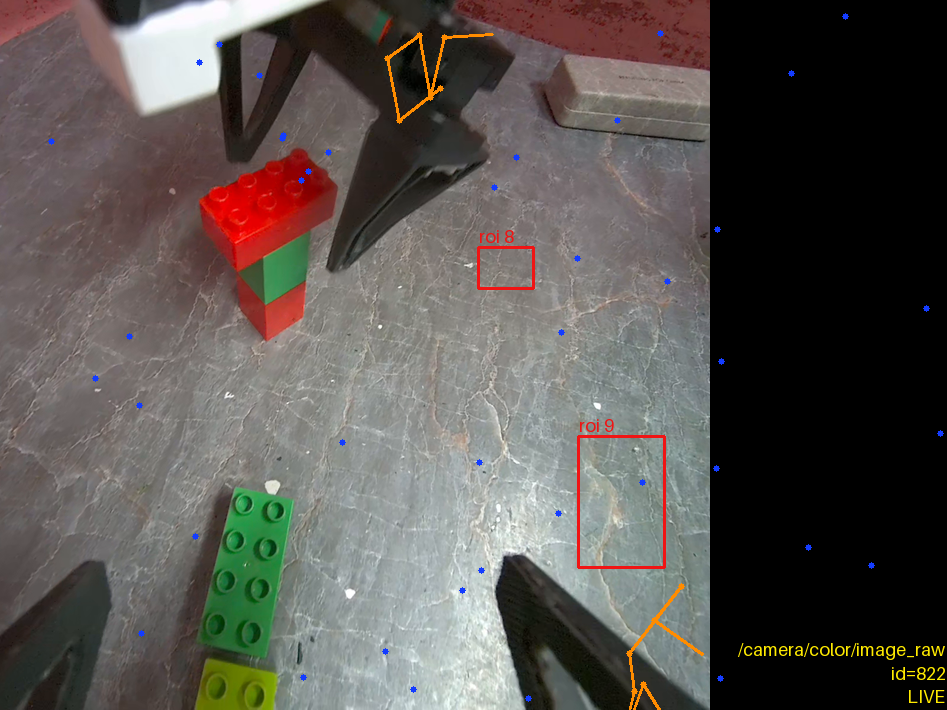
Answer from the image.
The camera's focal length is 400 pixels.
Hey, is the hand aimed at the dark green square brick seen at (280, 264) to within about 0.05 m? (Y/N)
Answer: Y
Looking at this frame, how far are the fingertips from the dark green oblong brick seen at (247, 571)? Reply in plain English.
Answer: Around 0.106 m to the dark green oblong brick seen at (247, 571).
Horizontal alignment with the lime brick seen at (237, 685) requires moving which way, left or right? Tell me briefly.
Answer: Easy: left.
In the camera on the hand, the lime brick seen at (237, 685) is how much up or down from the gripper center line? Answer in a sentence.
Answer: I'd say 0.105 m down.
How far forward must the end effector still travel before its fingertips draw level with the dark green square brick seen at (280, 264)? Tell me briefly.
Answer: Roughly 0.154 m.
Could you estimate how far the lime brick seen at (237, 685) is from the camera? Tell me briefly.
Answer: Around 0.167 m.
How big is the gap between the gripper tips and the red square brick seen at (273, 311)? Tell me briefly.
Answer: About 0.172 m from the red square brick seen at (273, 311).
